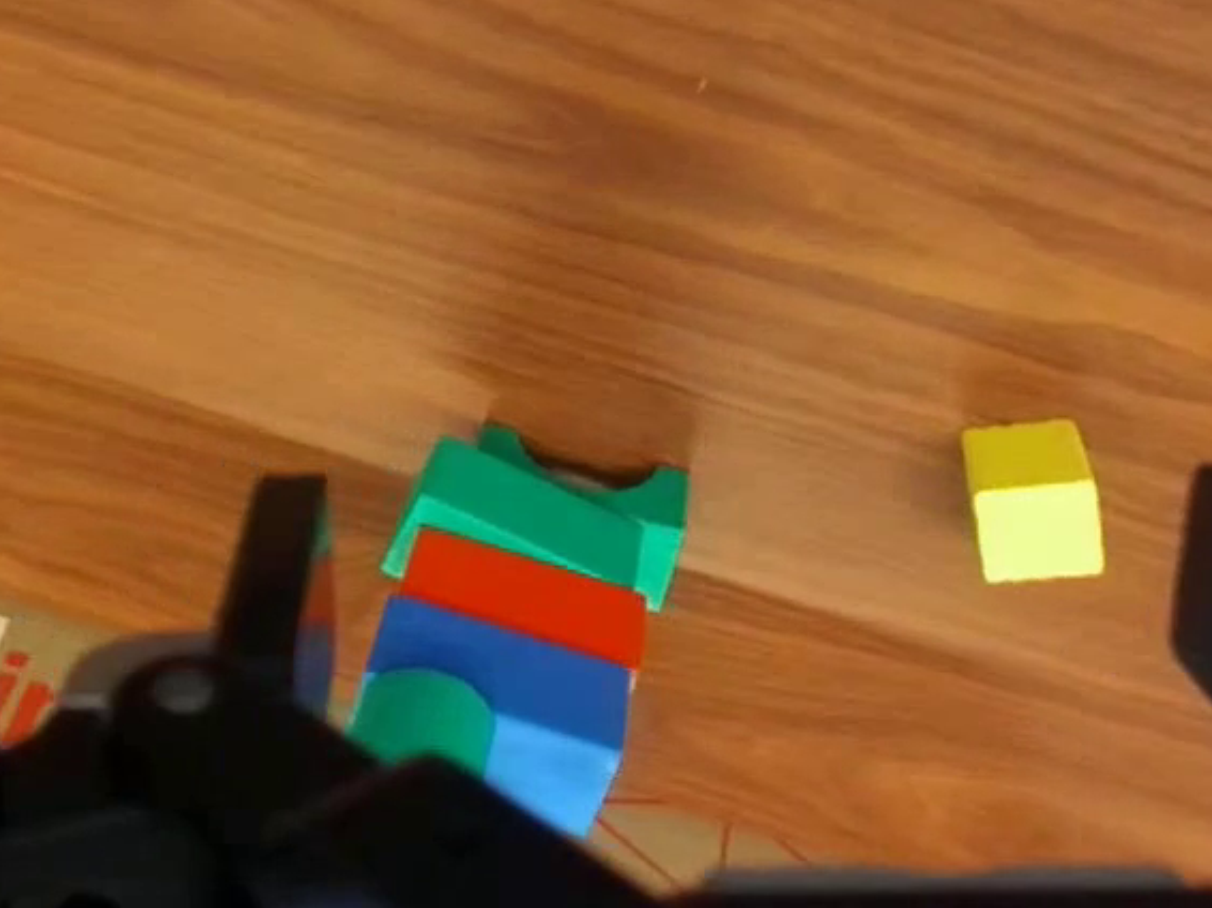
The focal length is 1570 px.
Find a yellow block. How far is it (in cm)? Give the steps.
Pixel: (1026, 461)
Endpoints: (1025, 425), (1042, 578)
Size in the image = √((1042 - 1025)² + (578 - 425)²) = 154 px
Real size ≈ 4.0 cm
Distance from the camera = focal length × real size / size in the image = 1570 × 4.0 / 154 = 40.8 cm
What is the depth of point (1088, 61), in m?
0.371
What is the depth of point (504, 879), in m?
0.086
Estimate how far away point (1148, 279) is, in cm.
39.5
